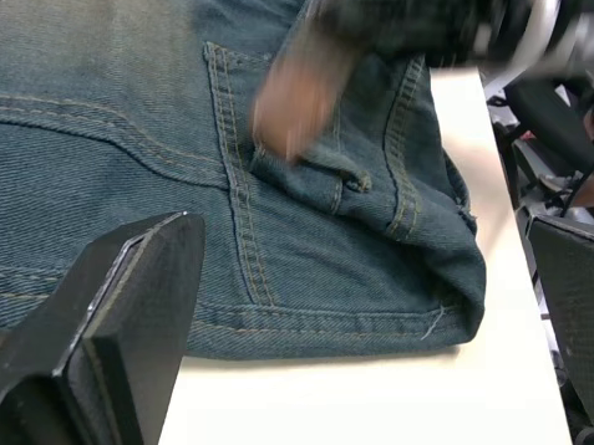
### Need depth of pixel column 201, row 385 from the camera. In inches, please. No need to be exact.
Roughly 6 inches.

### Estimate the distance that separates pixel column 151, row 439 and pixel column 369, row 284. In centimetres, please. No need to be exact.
Just about 15 centimetres.

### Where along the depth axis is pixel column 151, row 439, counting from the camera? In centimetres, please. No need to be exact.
Its depth is about 7 centimetres.

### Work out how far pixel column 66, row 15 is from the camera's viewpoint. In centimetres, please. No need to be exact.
Estimated at 20 centimetres.

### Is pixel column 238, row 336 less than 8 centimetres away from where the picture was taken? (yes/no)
no

